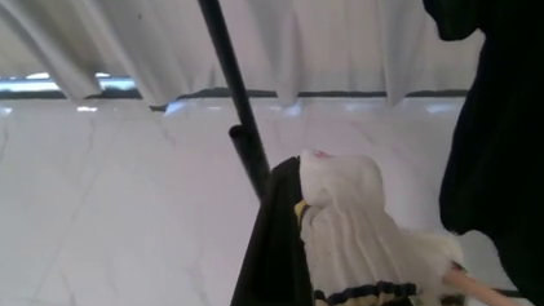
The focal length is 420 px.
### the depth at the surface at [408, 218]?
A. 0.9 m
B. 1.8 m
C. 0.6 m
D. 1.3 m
D. 1.3 m

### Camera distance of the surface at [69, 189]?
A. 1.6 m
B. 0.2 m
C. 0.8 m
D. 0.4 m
A. 1.6 m

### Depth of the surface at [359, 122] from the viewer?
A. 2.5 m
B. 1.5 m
B. 1.5 m

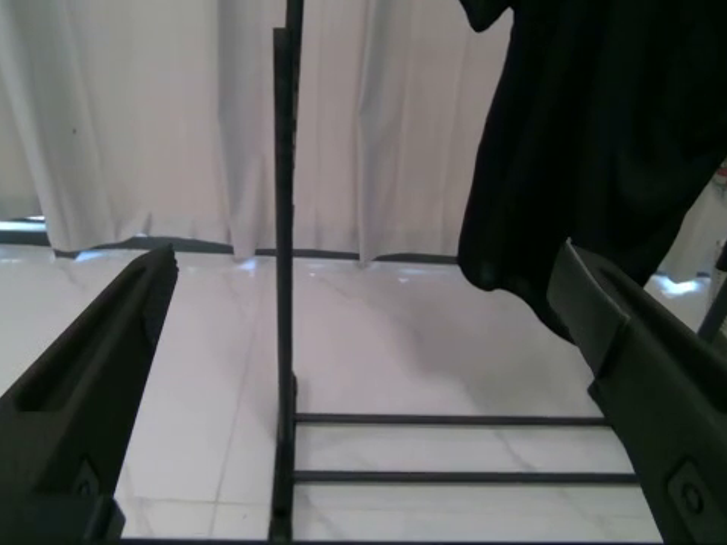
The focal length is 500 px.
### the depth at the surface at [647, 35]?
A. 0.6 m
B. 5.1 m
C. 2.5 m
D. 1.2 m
A. 0.6 m

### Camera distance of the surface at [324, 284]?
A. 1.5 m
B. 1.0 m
A. 1.5 m

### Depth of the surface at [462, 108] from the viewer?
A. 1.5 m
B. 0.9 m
A. 1.5 m

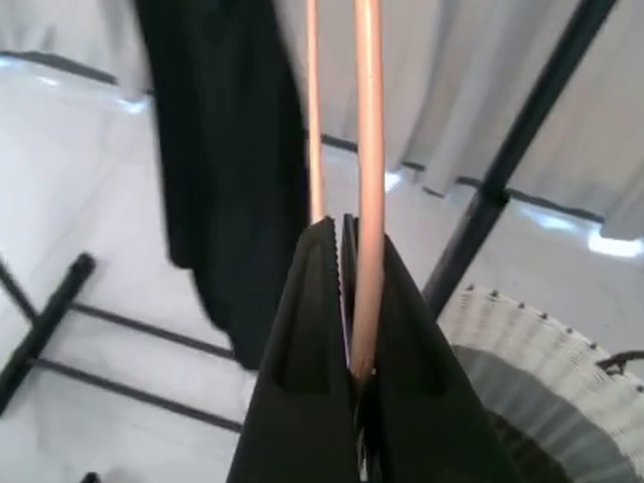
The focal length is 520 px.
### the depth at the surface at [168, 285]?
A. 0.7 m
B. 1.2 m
B. 1.2 m

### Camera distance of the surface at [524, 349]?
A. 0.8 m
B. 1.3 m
A. 0.8 m

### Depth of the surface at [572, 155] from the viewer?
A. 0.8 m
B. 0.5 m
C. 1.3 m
C. 1.3 m

